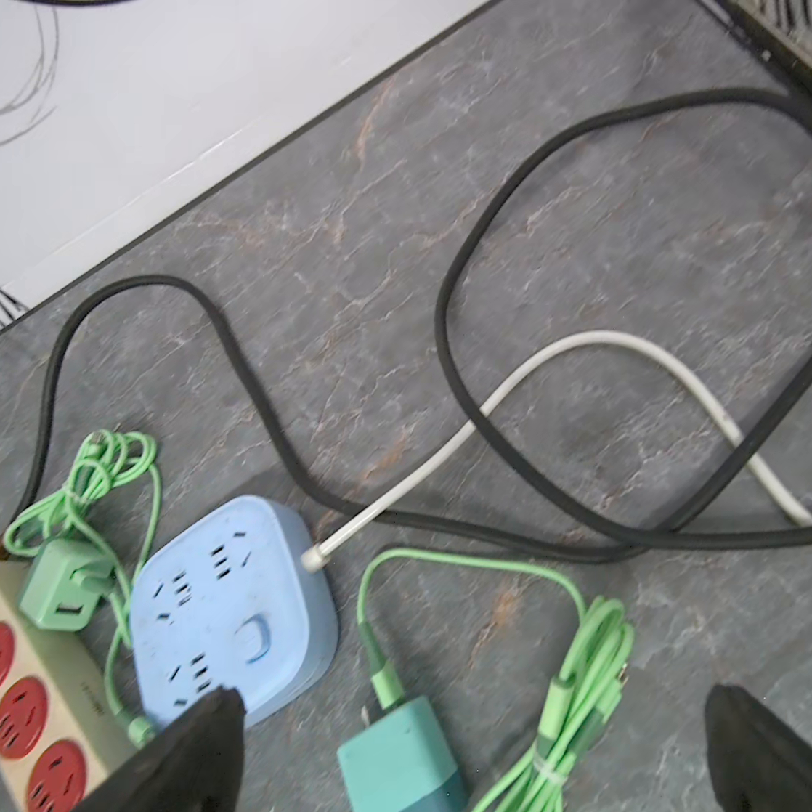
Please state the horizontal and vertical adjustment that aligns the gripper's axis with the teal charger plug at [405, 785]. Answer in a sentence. Correction is 2.9 cm to the left and 12.0 cm down.
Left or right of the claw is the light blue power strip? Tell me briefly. Going by the photo, left.
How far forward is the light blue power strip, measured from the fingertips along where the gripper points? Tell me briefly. Estimated 11.1 cm.
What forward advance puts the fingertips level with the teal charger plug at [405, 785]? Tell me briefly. Something like 5.5 cm.
